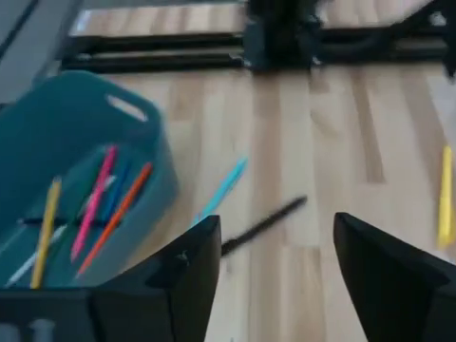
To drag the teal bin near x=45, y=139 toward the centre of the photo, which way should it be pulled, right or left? Right.
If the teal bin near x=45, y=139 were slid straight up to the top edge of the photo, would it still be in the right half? No.
